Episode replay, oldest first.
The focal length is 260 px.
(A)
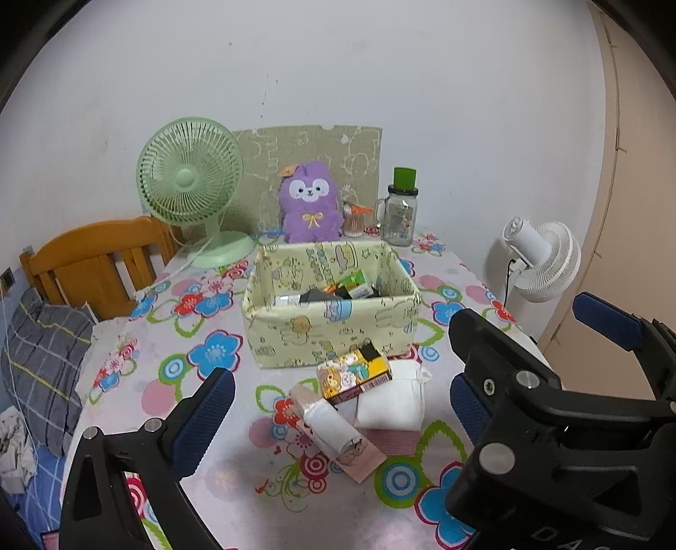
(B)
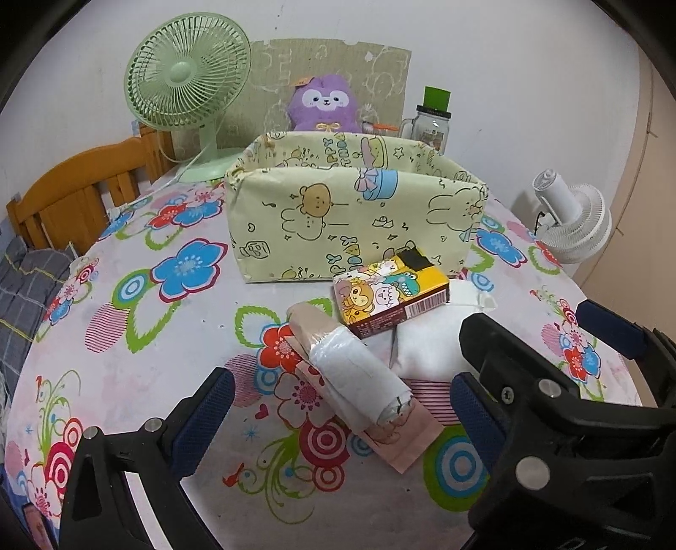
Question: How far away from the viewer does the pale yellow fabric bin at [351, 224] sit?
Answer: The z-distance from the camera to the pale yellow fabric bin at [351, 224] is 17.6 cm.

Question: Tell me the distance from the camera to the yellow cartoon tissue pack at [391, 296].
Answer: Along the camera's viewing axis, the yellow cartoon tissue pack at [391, 296] is 16.7 cm out.

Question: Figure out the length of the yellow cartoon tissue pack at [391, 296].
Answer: The overall length of the yellow cartoon tissue pack at [391, 296] works out to 7.7 cm.

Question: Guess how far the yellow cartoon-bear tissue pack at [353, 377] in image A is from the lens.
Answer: The z-distance from the camera to the yellow cartoon-bear tissue pack at [353, 377] in image A is 26.6 cm.

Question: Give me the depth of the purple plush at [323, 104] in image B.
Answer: Along the camera's viewing axis, the purple plush at [323, 104] in image B is 39.7 cm out.

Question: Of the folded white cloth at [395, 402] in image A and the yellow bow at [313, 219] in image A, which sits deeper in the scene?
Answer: Of the folded white cloth at [395, 402] in image A and the yellow bow at [313, 219] in image A, the more remote from the camera is the yellow bow.

